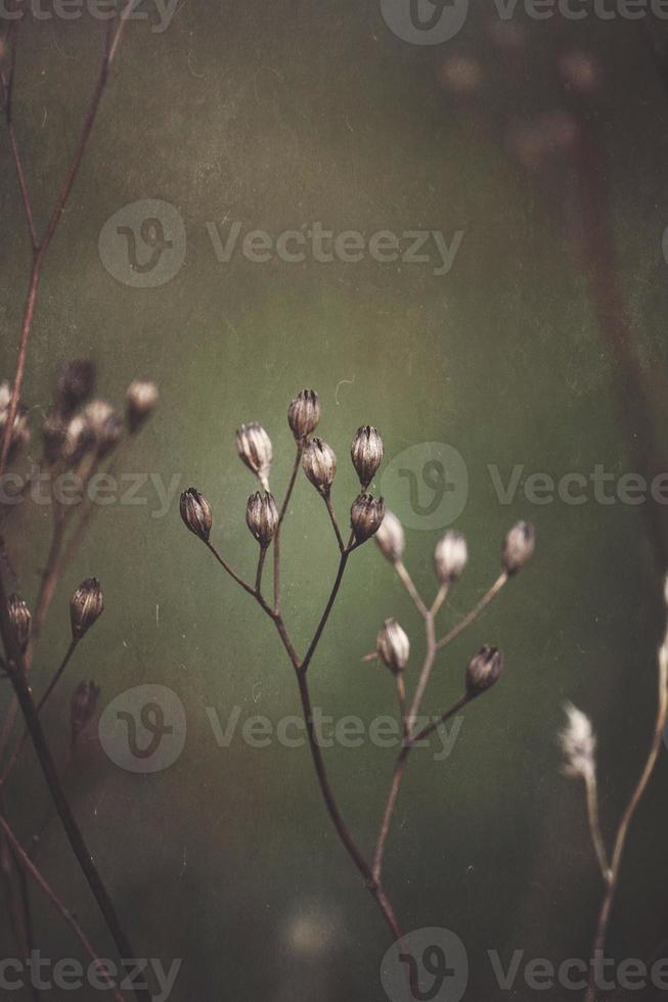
Relative to the camera, the seed pod at (578, 743) sits at a depth of 183 mm.
Measured from the camera, the pale beige seed capsule at (255, 450) is 164 mm away.
The z-distance from the camera to the curved stem at (280, 524) is 169 mm.
The dried flower plant at (389, 631) and the spot at pixel (263, 267) are 48 mm apart.
The distance from the camera to the thin brown stem at (338, 817) is 169 mm.
The segment joining the seed pod at (578, 743) and the curved stem at (280, 524) has a length of 49 mm.
From where the picture was taken, the dried flower plant at (389, 631) is about 165 mm away.
